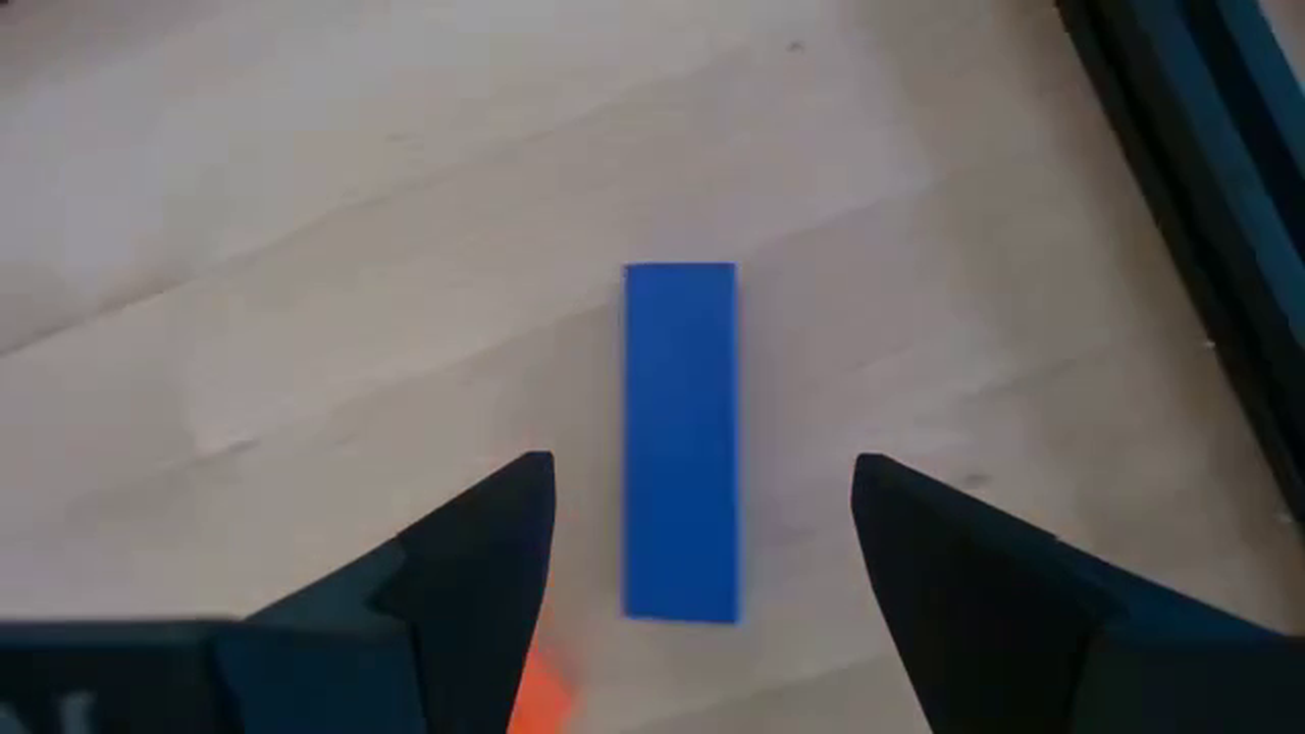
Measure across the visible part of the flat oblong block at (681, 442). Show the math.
Real size: about 2.2 cm
Edges: (622, 442), (739, 442)
Apparent size = 739 - 622 = 117 px
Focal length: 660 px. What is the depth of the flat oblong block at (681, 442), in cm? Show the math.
Distance from the camera = focal length * real size / apparent size = 660 * 2.2 / 117 = 12.4 cm
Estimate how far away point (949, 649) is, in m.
0.08
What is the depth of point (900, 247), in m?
0.12
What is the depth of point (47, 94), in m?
0.17
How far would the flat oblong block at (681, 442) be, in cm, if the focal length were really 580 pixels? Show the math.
Distance from the camera = focal length * real size / apparent size = 580 * 2.2 / 117 = 10.9 cm
